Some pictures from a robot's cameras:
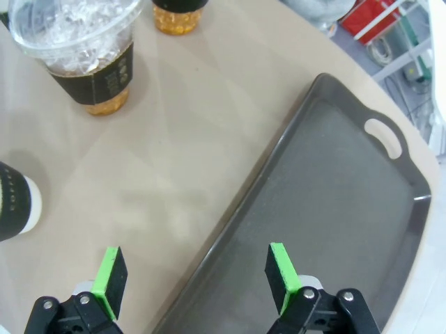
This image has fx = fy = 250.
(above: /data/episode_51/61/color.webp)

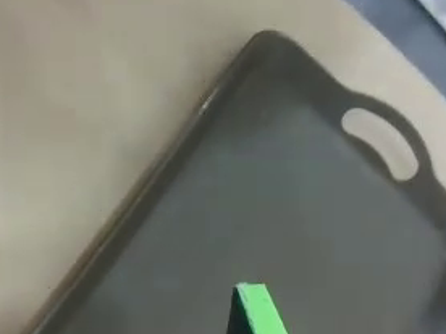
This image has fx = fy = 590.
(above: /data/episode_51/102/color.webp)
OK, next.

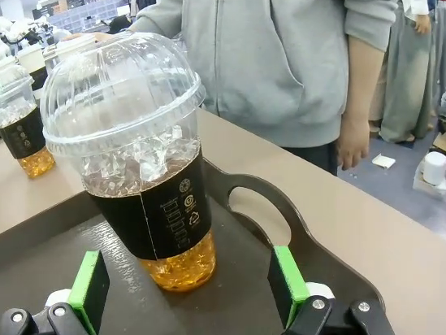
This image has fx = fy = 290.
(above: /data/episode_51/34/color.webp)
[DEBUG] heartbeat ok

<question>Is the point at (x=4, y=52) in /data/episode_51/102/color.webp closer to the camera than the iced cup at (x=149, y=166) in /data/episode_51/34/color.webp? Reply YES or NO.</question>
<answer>NO</answer>
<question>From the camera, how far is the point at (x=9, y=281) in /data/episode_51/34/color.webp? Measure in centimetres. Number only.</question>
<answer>23.3</answer>
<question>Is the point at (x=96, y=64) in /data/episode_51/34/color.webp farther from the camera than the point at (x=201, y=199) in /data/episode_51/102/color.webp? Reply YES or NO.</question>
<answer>NO</answer>
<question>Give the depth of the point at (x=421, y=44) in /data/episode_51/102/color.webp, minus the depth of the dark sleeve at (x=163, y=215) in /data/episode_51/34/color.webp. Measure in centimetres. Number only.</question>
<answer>173.7</answer>
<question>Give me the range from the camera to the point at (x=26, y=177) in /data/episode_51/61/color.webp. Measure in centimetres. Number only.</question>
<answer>20.8</answer>
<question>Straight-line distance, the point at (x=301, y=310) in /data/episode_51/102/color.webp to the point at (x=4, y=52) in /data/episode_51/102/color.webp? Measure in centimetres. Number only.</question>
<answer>28.3</answer>
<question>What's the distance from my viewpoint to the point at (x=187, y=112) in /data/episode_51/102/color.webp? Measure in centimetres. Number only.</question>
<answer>42.2</answer>
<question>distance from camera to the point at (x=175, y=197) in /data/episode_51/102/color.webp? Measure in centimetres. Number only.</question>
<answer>40.1</answer>
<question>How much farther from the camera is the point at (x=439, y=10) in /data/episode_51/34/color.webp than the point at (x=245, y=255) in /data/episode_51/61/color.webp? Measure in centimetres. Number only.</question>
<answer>113.0</answer>
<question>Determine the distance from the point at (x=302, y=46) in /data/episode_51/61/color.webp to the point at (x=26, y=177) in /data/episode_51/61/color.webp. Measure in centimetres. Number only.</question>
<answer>38.9</answer>
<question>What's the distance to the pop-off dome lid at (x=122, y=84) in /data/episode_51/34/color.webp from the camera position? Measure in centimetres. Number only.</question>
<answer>12.3</answer>
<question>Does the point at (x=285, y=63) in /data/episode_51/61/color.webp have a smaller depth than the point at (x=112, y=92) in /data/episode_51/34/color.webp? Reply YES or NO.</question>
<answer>NO</answer>
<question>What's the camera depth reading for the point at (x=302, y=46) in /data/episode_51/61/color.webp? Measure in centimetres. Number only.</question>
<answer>32.2</answer>
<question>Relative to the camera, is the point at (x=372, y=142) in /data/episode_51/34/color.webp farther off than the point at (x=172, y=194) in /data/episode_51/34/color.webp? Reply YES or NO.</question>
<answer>YES</answer>
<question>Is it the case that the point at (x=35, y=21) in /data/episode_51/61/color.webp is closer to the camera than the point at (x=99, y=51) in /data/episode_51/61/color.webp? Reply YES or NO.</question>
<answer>YES</answer>
